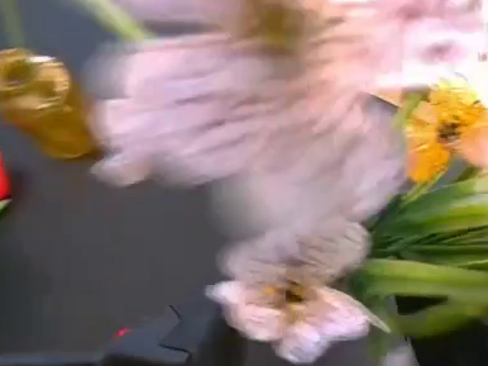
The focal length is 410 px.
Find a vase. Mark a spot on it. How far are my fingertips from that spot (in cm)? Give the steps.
Where the fingertips would meet: pixel (333, 269), depth: about 10.9 cm
Vase: pixel (39, 101), depth: about 31.1 cm
Forward = object depth - fingertip depth = 31.1 - 10.9 = 20.2 cm
Right of the fingertips: about -20.3 cm
Down from the fingertips: about -9.2 cm
Straight-line distance = sqrt(forward^2 + right^2 + down^2) = sqrt(20.2^2 + (-20.3)^2 + (-9.2)^2) = 30.1 cm
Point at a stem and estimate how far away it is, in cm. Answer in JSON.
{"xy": [12, 15], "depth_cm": 41.9}
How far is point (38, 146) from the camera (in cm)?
38.2
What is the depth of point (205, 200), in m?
0.38
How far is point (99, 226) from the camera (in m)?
0.36
